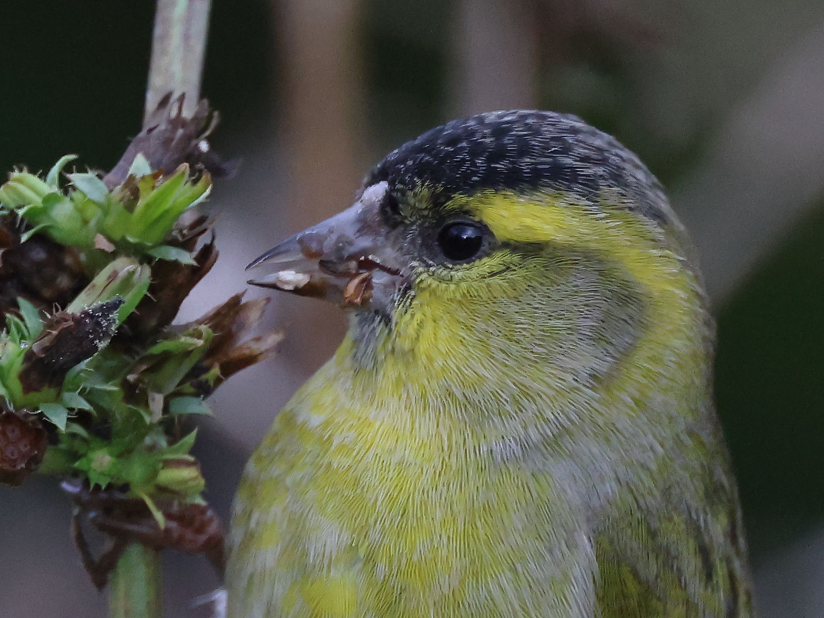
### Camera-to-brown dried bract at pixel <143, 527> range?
10 cm

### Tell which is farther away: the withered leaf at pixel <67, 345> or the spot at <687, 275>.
the spot at <687, 275>

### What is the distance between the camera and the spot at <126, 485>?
10 cm

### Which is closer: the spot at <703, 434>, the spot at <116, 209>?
the spot at <116, 209>

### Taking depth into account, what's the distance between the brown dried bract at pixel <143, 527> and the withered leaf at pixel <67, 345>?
2 cm

